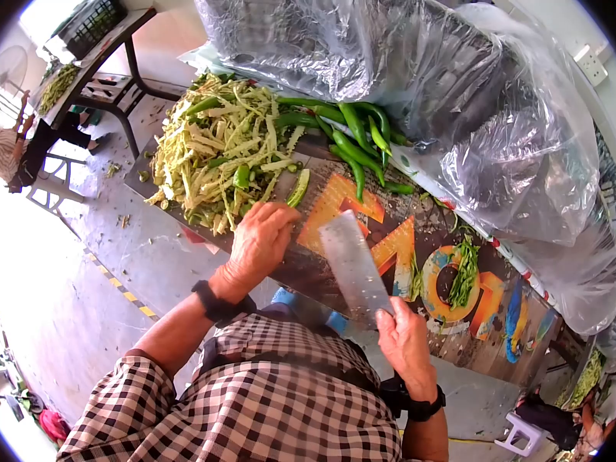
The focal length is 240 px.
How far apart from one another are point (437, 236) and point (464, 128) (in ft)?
0.656

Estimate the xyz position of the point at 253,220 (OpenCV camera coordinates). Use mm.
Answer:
(-70, -14, 300)

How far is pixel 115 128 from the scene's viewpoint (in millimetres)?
1222

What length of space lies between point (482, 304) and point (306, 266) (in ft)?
1.233

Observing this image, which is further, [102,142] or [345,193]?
[102,142]

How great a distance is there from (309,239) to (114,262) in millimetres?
1353

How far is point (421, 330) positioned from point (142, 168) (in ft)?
1.855

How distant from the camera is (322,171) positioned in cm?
39.8

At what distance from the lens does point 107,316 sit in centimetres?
100.5

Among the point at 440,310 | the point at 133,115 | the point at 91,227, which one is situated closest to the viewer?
the point at 440,310

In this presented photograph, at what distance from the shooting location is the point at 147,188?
0.384m

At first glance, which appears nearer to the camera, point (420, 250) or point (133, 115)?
point (420, 250)

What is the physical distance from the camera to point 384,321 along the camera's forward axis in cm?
29.0

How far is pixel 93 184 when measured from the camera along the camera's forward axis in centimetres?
115.9

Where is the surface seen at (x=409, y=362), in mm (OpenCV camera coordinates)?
(126, 162, 240)

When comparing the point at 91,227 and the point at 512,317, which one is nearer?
the point at 512,317

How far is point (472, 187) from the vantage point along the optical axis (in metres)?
0.296

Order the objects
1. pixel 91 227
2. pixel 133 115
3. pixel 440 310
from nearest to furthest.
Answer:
pixel 440 310
pixel 91 227
pixel 133 115

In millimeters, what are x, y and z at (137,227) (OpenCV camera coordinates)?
(-977, -28, 1104)

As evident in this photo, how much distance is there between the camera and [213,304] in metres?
0.278

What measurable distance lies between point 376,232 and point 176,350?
0.350 m

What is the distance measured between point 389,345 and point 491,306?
0.311 metres

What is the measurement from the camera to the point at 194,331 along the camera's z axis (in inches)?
10.29
